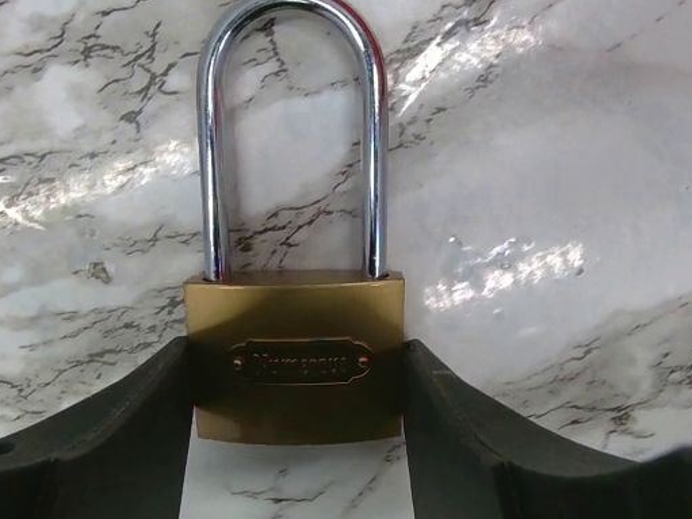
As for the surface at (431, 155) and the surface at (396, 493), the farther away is the surface at (396, 493).
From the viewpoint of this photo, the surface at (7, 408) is 15.1 centimetres away.
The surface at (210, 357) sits 13.6 centimetres from the camera.
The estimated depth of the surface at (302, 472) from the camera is 16.0 centimetres.
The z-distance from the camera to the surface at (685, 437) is 16.3 centimetres.
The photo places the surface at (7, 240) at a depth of 14.1 centimetres.
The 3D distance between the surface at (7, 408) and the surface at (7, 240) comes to 5.2 centimetres.
